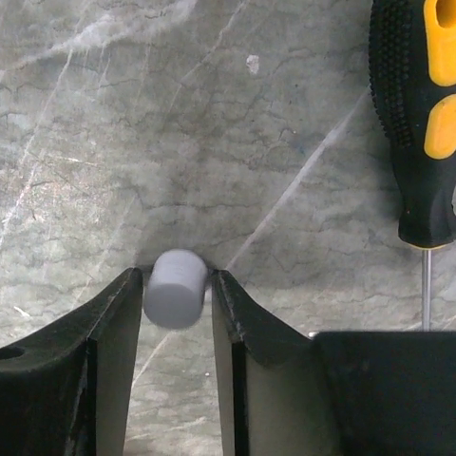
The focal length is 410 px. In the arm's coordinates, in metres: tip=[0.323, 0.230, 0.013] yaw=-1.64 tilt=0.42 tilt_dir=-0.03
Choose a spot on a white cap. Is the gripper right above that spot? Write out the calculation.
White cap: at (176, 287)
Going straight down, the gripper lands at: (177, 277)
Error right in the image ≈ 0.001 m
Error up in the image ≈ 0.006 m (measured parallel to the ground, though from here the point appears below the landing spot)
Image right, in the arm's axes = (cos(yaw), sin(yaw)) = (cos(-1.64), sin(-1.64)) = (-0.069, -0.998)
Image up, in the arm's axes = (-sin(yaw), cos(yaw)) = (0.998, -0.069)
Move = error right × image right + error up × image up = 0.001 × (-0.069, -0.998) + 0.006 × (0.998, -0.069) = (0.006, -0.001) m
Goal = tip + move = (0.323, 0.230) + (0.006, -0.001) = (0.329, 0.229) m
Distance to move = √(0.006² + (-0.001)²) = 0.006 m
Lined up (within 0.02 m)? 0.006 < 0.02, so yes
